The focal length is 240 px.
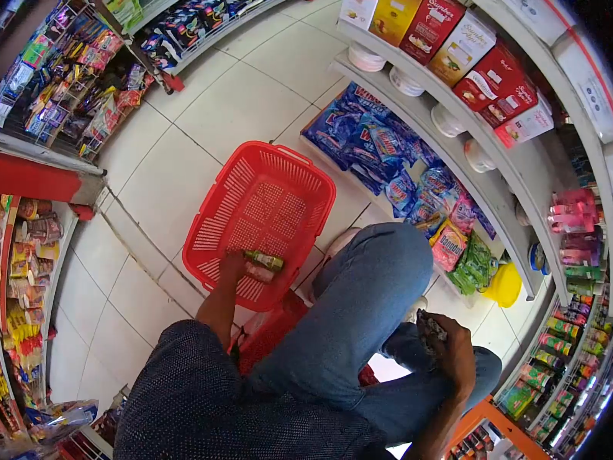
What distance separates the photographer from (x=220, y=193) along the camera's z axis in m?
0.60

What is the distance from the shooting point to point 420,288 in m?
0.30

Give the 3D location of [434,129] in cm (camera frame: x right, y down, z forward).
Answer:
(28.9, -22.4, 43.5)

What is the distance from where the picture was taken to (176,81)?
27.87 inches

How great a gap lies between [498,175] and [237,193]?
745 mm

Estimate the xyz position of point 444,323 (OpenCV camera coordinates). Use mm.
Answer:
(263, 171, 363)

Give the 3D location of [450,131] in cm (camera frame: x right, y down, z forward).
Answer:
(31.5, -21.2, 40.7)

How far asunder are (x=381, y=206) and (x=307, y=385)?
566 millimetres

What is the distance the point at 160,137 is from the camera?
77.6 centimetres

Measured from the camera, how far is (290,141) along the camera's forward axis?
79.2cm

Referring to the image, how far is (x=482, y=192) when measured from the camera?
17.18 inches

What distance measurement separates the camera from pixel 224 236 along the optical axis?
2.529 feet

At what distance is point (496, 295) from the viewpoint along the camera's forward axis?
2.255 feet

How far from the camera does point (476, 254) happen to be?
648 millimetres

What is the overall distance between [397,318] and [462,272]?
526mm
